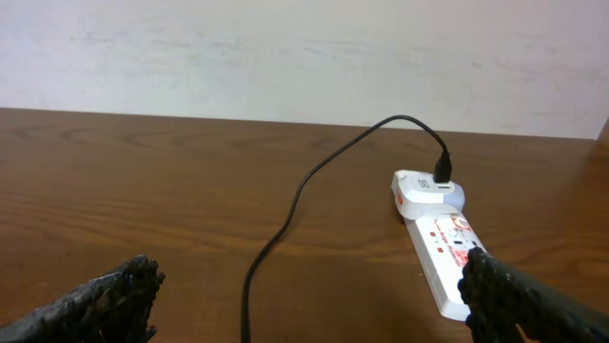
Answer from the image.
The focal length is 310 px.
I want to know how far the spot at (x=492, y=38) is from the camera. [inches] 21.1 in
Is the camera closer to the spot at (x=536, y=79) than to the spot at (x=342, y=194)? no
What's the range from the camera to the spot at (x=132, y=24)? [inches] 21.3 in
